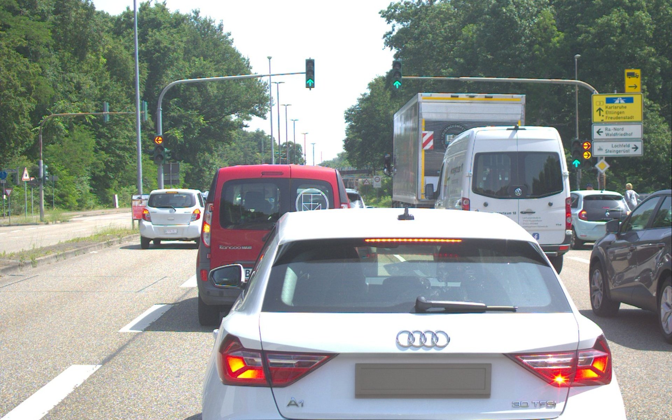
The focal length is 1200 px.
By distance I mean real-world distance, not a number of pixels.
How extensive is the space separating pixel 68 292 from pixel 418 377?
45.2 ft

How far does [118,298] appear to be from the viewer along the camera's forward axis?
54.3 ft

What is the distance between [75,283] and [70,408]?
11.1m

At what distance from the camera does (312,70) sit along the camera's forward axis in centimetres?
4765

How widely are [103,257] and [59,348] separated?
15.0 meters

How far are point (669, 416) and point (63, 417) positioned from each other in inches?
161

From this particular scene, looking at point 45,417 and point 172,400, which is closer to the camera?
point 45,417

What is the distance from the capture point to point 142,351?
11308 millimetres

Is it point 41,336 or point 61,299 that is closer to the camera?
point 41,336

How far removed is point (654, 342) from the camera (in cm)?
1209

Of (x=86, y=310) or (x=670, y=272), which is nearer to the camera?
(x=670, y=272)

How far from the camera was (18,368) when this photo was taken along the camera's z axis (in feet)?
33.3

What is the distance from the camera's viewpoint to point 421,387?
4526 millimetres

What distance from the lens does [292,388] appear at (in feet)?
15.0

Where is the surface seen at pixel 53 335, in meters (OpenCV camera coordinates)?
(-2.90, 1.33, 12.38)

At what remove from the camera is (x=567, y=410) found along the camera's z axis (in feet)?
14.8

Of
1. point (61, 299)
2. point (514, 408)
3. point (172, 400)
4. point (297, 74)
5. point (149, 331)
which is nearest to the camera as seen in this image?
point (514, 408)

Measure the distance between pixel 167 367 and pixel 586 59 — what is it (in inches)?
2738

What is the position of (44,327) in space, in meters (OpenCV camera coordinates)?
(-3.13, 1.31, 13.01)

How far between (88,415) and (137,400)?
0.62 metres

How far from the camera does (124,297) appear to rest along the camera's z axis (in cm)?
1675

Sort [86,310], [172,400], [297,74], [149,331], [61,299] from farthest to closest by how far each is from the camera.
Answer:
1. [297,74]
2. [61,299]
3. [86,310]
4. [149,331]
5. [172,400]

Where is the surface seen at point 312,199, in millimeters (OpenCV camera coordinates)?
(-222, -68, 12673)
